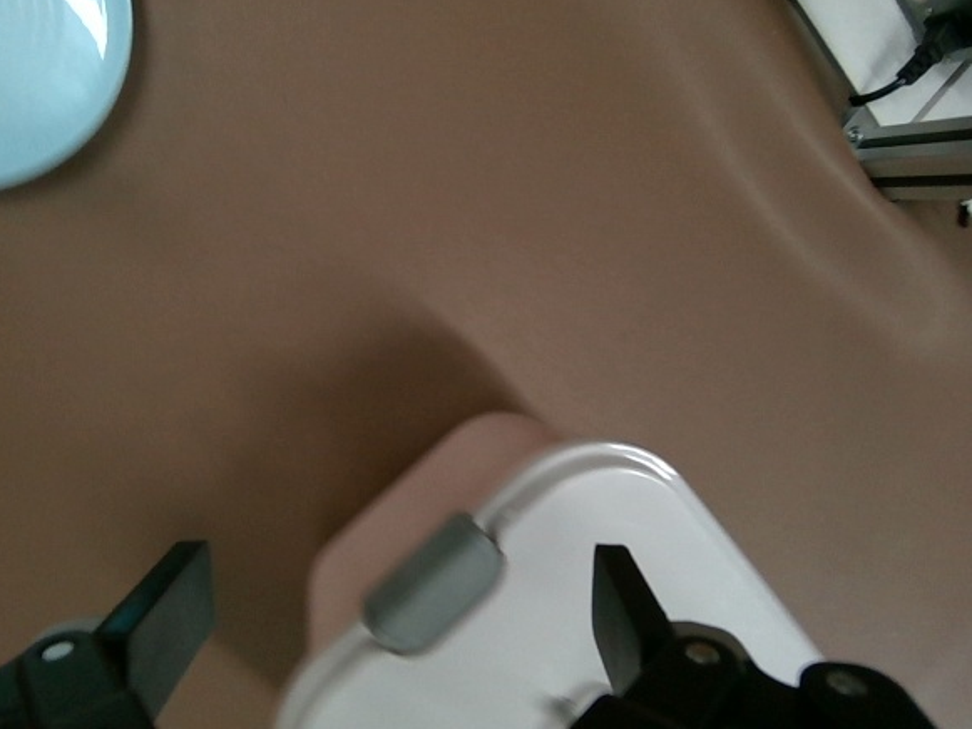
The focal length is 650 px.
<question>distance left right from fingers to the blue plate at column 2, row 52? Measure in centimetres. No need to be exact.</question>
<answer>left: 21</answer>
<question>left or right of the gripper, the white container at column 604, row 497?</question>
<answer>right</answer>
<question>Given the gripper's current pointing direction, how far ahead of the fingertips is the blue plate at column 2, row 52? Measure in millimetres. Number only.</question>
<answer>181</answer>
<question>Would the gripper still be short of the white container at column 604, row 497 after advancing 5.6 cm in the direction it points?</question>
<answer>yep</answer>
